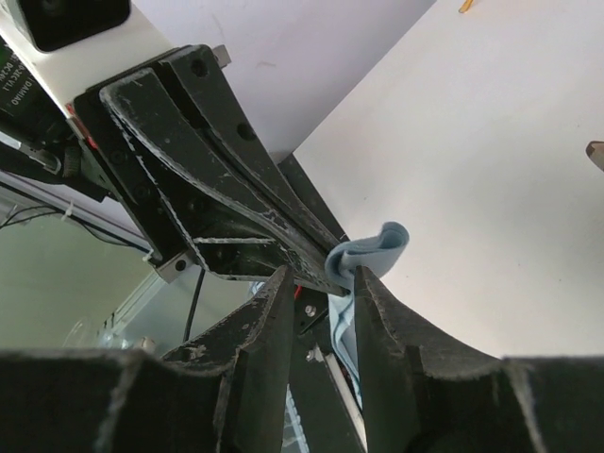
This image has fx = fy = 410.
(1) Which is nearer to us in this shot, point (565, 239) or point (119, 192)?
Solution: point (119, 192)
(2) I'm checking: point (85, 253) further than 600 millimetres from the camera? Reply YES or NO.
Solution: YES
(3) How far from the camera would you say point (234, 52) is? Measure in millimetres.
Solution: 681 millimetres
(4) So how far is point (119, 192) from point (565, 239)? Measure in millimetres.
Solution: 348 millimetres
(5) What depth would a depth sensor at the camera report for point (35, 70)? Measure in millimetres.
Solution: 163 millimetres
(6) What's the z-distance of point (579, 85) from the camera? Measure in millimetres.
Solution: 400 millimetres
